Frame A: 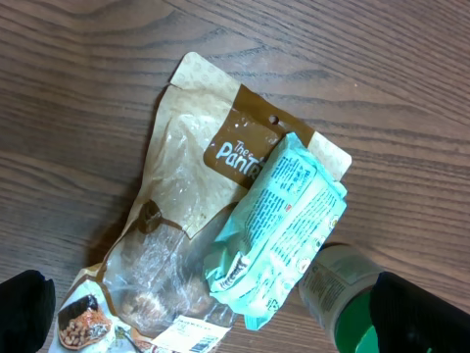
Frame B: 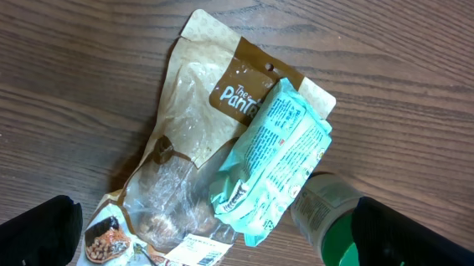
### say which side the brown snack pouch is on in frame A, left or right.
left

